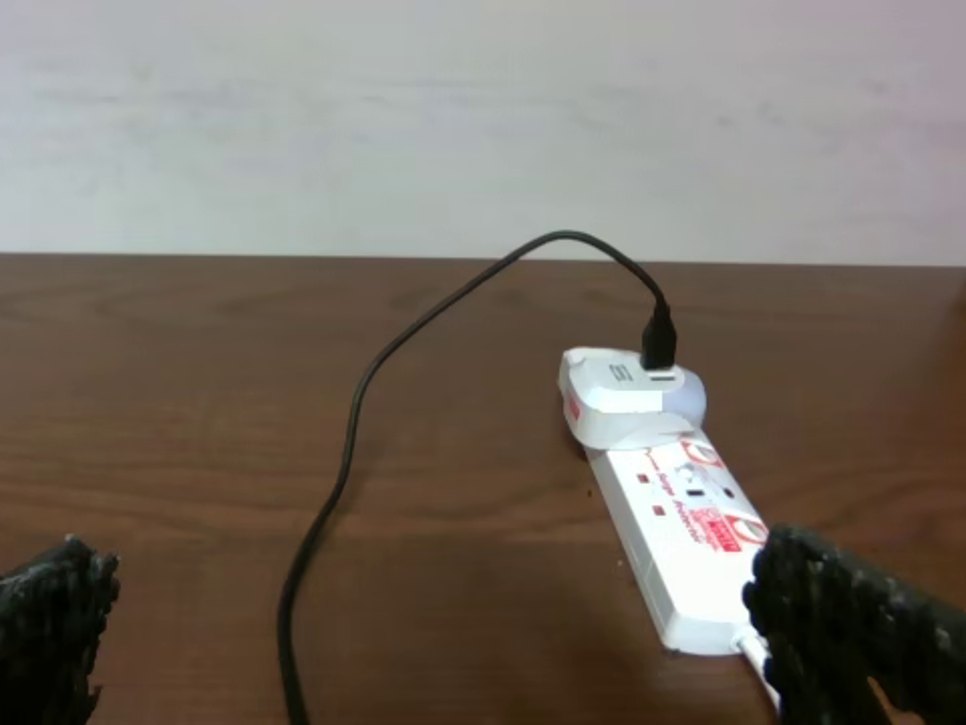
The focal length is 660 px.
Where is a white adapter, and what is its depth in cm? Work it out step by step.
Pixel: (691, 530)
Endpoints: (613, 351), (741, 649)
Span in the image = sqrt((741 - 613)^2 + (649 - 351)^2) = 324 px
Actual span ≈ 15.5 cm
Distance = focal length * actual span / span in the image = 660 * 15.5 / 324 = 31.6 cm
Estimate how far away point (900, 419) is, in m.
0.417
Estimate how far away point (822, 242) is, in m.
0.627
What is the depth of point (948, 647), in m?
0.061
